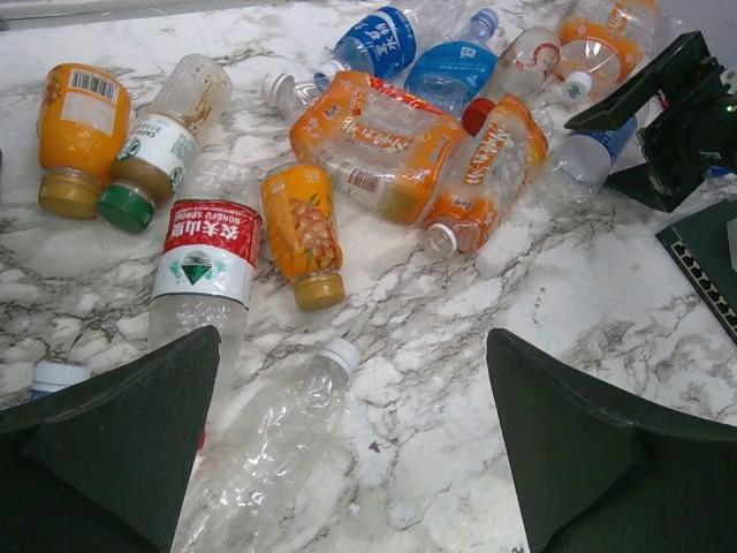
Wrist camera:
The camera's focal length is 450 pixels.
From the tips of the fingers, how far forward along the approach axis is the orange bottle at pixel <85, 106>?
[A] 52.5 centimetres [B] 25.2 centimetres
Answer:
B
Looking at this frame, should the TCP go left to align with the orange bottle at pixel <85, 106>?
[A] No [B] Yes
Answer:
B
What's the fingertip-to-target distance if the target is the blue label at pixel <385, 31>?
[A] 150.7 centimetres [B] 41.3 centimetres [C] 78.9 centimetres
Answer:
B
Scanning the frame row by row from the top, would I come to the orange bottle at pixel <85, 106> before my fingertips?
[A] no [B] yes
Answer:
B
